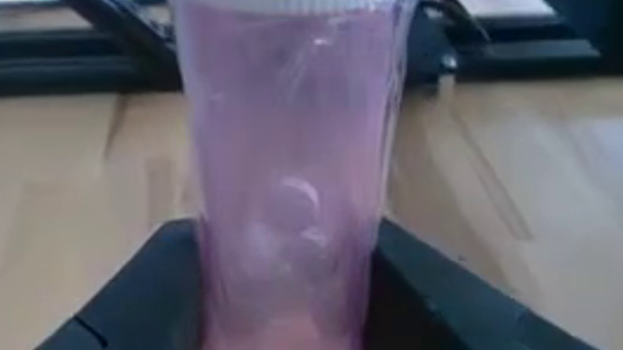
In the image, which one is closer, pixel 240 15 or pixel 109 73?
pixel 240 15

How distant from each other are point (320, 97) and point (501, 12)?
0.591 m

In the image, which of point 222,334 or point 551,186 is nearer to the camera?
point 222,334

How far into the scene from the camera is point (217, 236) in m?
0.093

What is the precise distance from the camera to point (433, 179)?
1.487ft

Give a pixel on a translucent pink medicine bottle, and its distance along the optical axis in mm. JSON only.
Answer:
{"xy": [287, 170], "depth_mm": 85}

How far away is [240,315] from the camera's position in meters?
0.096

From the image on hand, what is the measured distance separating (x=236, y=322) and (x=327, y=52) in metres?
0.039

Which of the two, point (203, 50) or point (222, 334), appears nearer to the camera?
point (203, 50)

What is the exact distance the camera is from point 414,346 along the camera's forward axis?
0.081 m

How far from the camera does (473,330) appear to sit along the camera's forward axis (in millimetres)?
75

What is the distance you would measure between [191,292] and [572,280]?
33.6 centimetres

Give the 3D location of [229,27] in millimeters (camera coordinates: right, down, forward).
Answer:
(-9, -15, 76)

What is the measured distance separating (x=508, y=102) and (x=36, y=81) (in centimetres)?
32.5

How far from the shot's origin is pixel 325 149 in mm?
84

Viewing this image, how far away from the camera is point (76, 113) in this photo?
0.494 m

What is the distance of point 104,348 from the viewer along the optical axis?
0.067 meters

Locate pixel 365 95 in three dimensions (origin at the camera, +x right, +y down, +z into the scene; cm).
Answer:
(0.5, -0.9, 8.2)
